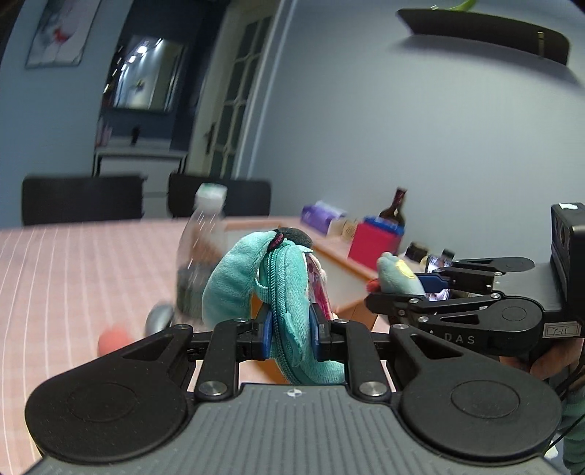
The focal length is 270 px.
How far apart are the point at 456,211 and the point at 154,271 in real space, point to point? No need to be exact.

81cm

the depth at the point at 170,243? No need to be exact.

62cm

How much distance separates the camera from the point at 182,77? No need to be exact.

206cm

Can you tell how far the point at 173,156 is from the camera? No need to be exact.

194cm

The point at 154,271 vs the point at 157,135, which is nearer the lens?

the point at 154,271

